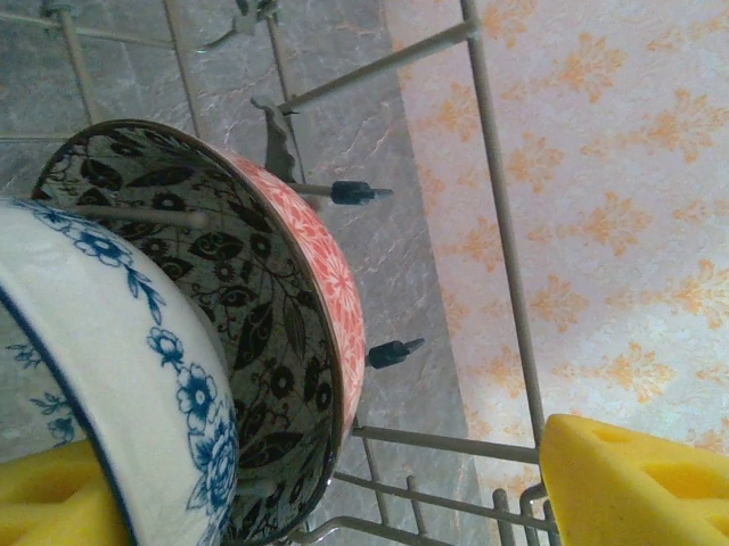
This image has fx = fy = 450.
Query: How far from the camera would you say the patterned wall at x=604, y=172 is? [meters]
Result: approximately 0.401 m
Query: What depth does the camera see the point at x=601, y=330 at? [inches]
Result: approximately 16.9 in
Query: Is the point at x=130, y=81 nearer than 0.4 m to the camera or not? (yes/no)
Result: yes
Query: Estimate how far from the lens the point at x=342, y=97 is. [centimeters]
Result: approximately 35.1 cm
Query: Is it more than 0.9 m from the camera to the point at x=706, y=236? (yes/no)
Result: no
